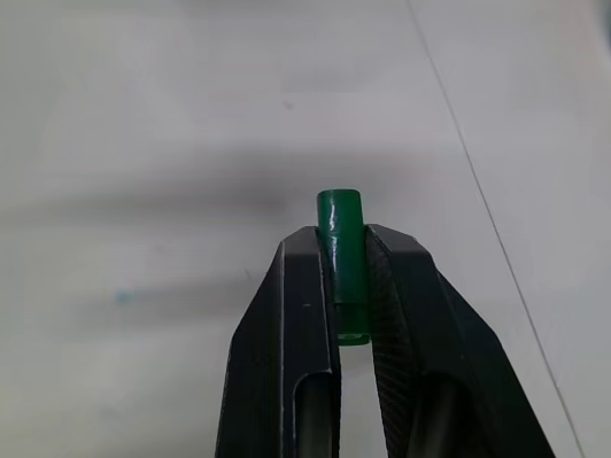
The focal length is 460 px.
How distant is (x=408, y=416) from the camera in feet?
0.216

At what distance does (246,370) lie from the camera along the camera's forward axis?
6.3 cm

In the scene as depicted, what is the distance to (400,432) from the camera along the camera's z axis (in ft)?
0.228

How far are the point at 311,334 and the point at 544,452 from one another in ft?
0.105

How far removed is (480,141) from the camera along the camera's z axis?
0.875 ft

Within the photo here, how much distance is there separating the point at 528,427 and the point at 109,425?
126mm

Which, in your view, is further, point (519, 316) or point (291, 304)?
point (519, 316)

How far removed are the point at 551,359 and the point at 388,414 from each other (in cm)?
18.5

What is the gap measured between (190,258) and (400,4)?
0.229m

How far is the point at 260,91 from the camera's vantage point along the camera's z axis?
0.228m

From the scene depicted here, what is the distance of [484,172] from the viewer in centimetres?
25.8

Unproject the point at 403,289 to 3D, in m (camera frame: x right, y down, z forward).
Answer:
(0.015, 0.009, 0.071)

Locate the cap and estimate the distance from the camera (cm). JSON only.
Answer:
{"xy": [342, 247], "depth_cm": 9.4}

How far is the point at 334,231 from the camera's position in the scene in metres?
0.097

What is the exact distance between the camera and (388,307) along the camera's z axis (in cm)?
7.4

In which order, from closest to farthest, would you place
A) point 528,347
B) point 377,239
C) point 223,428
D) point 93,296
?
point 223,428 < point 377,239 < point 93,296 < point 528,347

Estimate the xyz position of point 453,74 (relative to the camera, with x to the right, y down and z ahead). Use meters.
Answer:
(0.090, -0.095, 0.281)

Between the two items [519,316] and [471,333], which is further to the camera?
[519,316]
